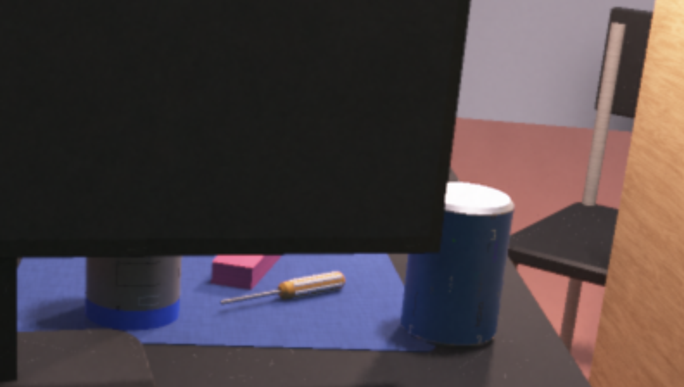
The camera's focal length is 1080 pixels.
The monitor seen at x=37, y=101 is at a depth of 61.2 cm.
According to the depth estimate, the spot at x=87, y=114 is 62.3 cm from the camera.
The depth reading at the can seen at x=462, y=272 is 78.0 cm.
